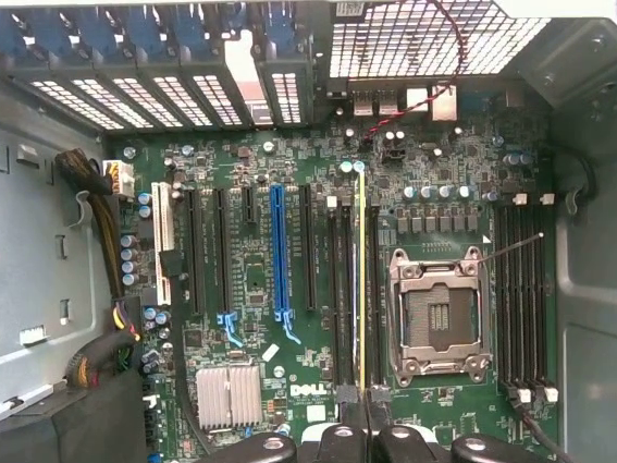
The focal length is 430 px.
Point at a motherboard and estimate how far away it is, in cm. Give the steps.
Location: (324, 239)
Edges: (140, 300), (553, 272)
Size in the image = √((553 − 140)² + (300 − 272)²) = 414 px
Physical size ≈ 31.0 cm
Depth = focal length × physical size / size in the image = 430 × 31.0 / 414 = 32.2 cm
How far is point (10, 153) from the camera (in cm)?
21.3
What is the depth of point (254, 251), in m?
0.32
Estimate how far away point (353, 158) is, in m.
0.32
